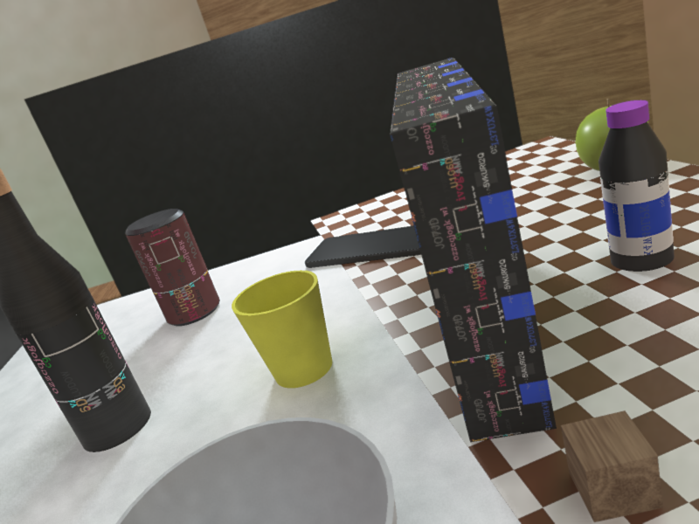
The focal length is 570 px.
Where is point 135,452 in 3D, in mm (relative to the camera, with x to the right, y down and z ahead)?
(-169, 151, 450)

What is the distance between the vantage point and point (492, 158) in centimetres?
28.2

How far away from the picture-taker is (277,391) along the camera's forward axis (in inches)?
18.58

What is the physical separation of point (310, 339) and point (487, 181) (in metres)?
0.219

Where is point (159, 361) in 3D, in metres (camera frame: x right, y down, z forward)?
(-0.195, 0.103, 0.585)

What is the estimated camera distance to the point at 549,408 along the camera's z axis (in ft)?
1.114

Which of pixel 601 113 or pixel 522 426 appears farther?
pixel 601 113

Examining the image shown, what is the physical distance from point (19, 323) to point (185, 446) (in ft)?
0.503

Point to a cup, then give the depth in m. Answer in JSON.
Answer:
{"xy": [287, 327], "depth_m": 0.438}

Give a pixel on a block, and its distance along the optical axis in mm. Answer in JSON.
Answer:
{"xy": [612, 466], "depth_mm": 269}

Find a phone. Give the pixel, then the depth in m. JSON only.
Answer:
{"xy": [365, 247], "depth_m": 0.687}

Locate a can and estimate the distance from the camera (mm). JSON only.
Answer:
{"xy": [173, 266], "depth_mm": 621}

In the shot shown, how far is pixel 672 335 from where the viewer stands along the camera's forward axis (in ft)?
1.290

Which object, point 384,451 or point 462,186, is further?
point 384,451

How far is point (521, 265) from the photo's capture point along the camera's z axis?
0.304 m

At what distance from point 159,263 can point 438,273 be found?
1.306 ft

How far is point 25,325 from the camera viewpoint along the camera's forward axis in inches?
16.56

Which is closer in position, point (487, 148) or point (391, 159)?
point (487, 148)

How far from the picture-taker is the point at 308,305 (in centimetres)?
44.3

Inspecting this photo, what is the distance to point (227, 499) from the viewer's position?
13.12 inches

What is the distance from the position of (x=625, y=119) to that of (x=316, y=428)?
0.330 meters
